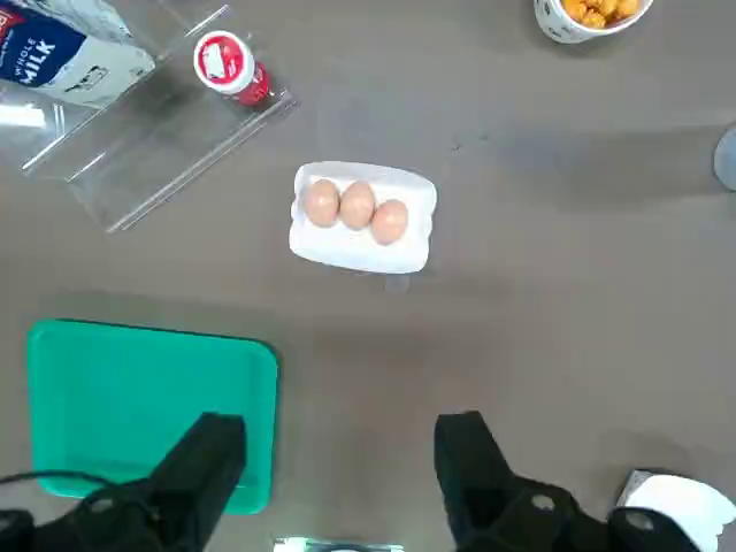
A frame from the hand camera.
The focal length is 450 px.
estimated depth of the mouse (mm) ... Mouse not visible
